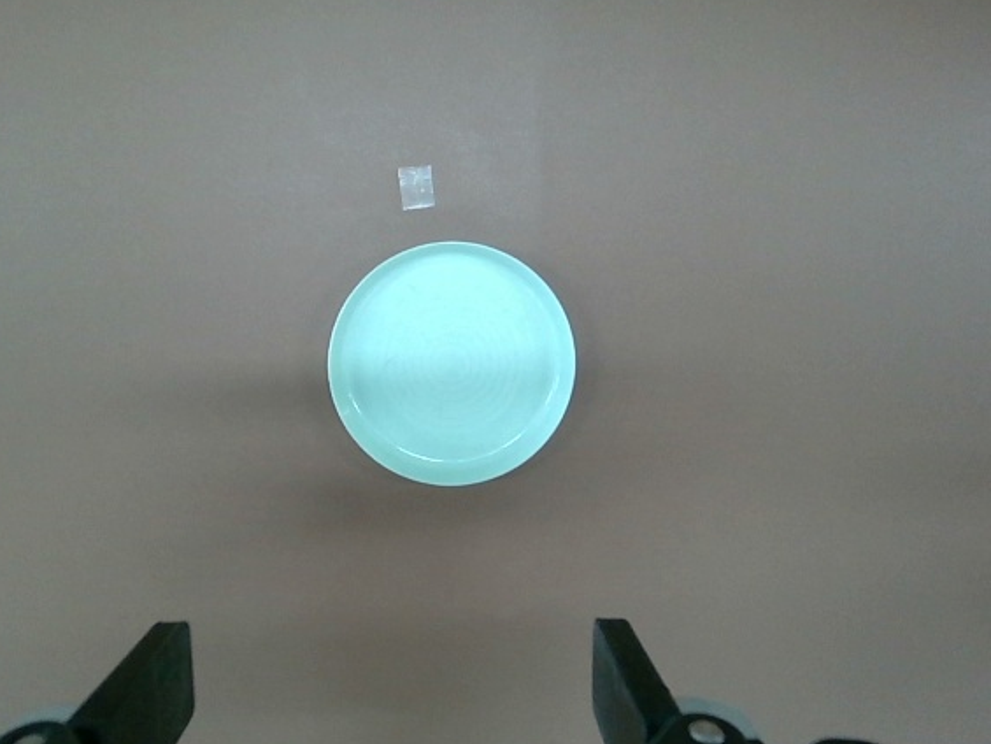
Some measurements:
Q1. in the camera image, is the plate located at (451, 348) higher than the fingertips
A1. Yes

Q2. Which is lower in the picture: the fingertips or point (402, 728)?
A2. Point (402, 728)

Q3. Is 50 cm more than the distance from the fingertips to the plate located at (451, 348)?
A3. Yes

